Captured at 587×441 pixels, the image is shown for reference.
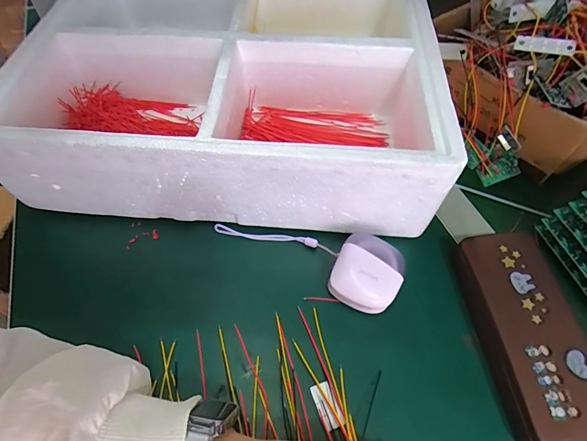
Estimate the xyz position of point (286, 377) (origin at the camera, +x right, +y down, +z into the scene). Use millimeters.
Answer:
(-6, 118, 280)

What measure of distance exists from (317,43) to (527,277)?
26.9 centimetres

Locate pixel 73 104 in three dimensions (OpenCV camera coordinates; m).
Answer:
(-0.239, -0.126, 0.385)

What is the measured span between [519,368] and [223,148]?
256mm

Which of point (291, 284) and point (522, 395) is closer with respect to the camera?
point (522, 395)

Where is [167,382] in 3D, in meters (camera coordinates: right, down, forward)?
(-0.097, 0.125, 0.282)

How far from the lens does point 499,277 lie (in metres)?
0.30

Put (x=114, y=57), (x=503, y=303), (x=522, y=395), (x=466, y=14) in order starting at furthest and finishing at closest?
(x=466, y=14) → (x=114, y=57) → (x=503, y=303) → (x=522, y=395)

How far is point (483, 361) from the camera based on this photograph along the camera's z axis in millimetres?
294

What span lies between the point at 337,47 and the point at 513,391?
315 millimetres

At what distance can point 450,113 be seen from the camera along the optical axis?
299 mm

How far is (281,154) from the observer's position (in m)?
0.26

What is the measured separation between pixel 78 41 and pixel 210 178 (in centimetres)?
22.7

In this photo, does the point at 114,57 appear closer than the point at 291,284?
No

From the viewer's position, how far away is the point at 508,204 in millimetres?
392

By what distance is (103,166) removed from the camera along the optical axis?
290 millimetres

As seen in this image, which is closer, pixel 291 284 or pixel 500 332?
pixel 500 332

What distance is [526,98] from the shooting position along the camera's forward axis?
0.35m

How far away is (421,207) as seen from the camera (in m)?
0.31

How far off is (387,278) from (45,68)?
0.39m

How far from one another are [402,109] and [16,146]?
0.35 meters

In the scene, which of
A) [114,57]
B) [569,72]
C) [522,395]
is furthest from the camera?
[114,57]

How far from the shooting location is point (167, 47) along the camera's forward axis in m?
0.36
